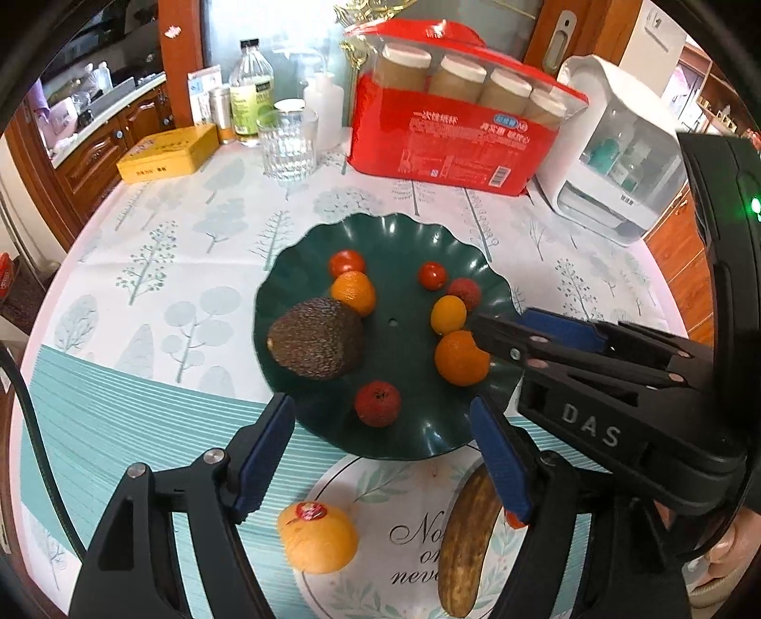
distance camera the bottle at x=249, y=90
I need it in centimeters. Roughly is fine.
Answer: 31 cm.
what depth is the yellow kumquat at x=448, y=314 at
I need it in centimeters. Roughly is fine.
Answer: 24 cm.
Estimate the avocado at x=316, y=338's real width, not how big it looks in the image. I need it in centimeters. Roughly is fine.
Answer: 7 cm.
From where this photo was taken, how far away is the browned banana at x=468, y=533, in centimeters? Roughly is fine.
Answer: 16 cm.
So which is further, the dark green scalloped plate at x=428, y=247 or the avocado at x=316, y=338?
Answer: The dark green scalloped plate.
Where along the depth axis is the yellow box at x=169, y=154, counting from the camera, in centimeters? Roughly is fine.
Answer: 31 cm.
